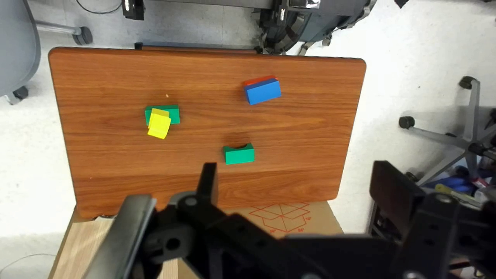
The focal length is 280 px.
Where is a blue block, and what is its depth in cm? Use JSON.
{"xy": [264, 92], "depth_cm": 54.6}
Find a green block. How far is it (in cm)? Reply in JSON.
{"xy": [240, 155], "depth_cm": 59.3}
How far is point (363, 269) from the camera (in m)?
0.082
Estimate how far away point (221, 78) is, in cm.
53.9
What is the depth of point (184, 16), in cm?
117.2
